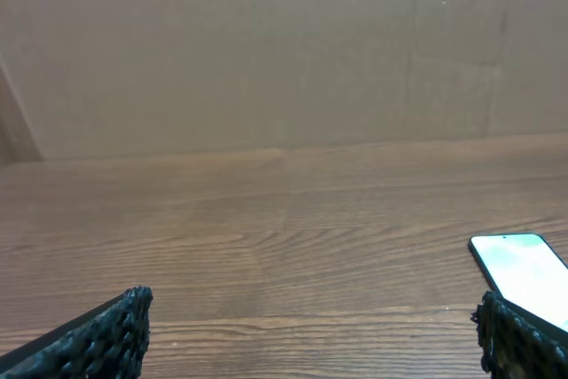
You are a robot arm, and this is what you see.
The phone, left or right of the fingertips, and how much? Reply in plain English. I'd say 19.3 cm right.
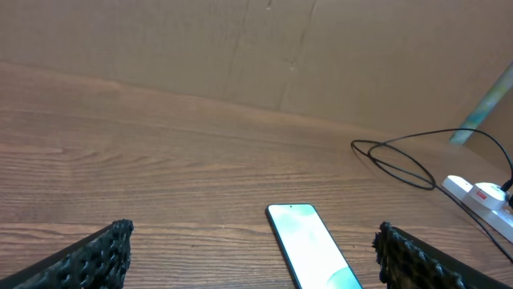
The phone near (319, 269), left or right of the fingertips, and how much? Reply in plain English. I'd say 7.0 cm right.
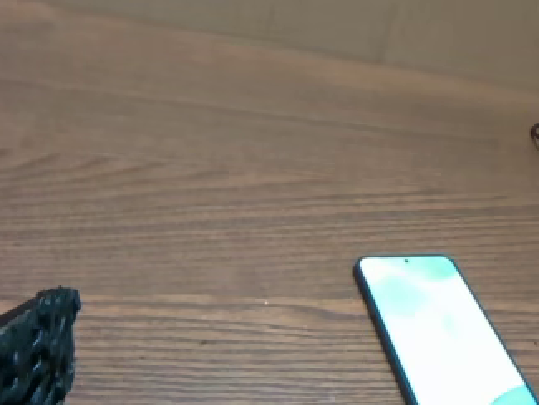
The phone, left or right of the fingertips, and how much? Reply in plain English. I'd say 6.9 cm right.
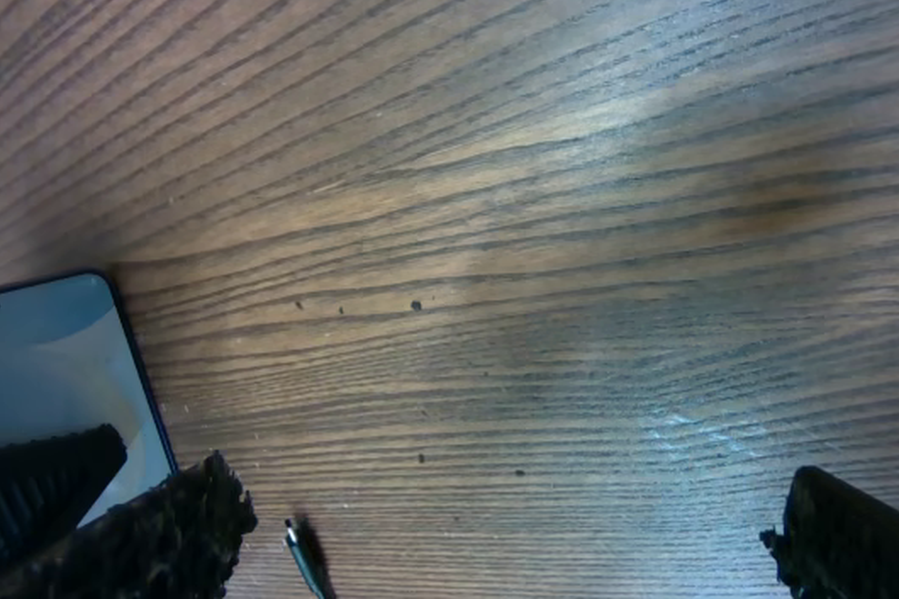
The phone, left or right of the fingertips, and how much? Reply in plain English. I'd say 17.2 cm left.
